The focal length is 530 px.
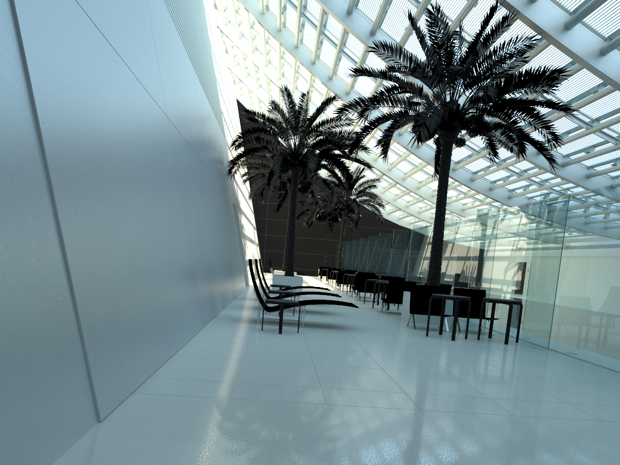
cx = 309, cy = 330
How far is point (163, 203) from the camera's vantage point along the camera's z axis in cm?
683

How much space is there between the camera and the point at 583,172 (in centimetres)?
1779

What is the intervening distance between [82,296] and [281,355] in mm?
3282

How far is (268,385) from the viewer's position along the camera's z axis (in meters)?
4.99

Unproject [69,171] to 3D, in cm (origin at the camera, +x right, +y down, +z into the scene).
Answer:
(-169, -112, 371)

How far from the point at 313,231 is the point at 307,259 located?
2260 mm

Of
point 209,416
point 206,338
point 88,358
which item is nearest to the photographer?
point 88,358

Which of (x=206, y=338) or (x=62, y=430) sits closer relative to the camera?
(x=62, y=430)

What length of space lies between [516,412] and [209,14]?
23.9 meters

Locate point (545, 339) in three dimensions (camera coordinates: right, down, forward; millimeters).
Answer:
(4117, 161, 9215)

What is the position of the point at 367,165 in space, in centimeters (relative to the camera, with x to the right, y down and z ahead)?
(188, -542, 1734)

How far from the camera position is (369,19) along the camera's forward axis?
55.2ft

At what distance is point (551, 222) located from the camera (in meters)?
8.94

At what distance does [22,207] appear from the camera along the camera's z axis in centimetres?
296

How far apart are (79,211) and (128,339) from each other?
45.8 inches

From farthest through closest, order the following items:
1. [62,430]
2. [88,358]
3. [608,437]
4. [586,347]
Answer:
[586,347] → [608,437] → [88,358] → [62,430]

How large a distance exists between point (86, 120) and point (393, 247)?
661 inches

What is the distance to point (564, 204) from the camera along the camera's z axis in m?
8.91

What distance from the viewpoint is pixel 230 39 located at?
91.8 ft

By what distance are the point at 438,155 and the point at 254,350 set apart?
30.4ft

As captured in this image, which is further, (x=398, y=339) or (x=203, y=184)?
(x=203, y=184)

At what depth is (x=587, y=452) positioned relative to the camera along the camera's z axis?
3767mm

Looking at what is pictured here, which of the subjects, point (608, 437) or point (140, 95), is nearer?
point (608, 437)
